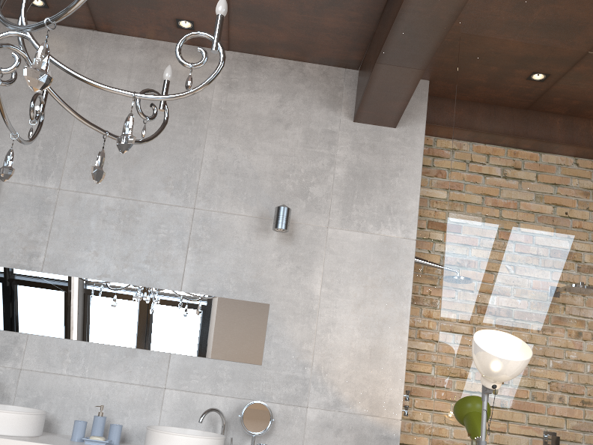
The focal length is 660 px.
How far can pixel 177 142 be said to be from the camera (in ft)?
14.2

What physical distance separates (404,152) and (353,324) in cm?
120

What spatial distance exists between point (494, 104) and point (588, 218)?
0.83 m

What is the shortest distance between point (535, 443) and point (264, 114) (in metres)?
2.54

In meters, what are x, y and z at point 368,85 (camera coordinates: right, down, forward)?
(0.43, -0.83, 4.07)

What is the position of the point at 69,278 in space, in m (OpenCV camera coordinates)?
(-1.40, 0.34, 4.04)

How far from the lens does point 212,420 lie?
3.93m

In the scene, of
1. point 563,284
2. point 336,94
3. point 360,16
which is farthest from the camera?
point 336,94

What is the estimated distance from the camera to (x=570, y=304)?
12.0ft

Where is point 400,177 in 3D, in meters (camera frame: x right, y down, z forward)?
(0.69, -0.30, 4.42)

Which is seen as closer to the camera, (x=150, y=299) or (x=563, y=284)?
(x=563, y=284)

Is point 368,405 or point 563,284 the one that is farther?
point 368,405

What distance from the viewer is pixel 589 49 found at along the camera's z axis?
4.01 metres

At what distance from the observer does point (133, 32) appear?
4421 mm

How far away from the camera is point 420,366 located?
455 centimetres

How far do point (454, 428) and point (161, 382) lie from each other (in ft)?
5.61

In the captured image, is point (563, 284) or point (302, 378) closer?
point (563, 284)

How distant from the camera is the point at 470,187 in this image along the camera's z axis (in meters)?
3.76

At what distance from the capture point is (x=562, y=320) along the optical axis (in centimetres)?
363

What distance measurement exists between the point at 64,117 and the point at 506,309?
2.97m

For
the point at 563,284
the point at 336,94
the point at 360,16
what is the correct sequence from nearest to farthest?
the point at 563,284
the point at 360,16
the point at 336,94

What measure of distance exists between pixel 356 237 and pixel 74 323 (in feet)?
6.02

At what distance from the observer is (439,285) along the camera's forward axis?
471cm
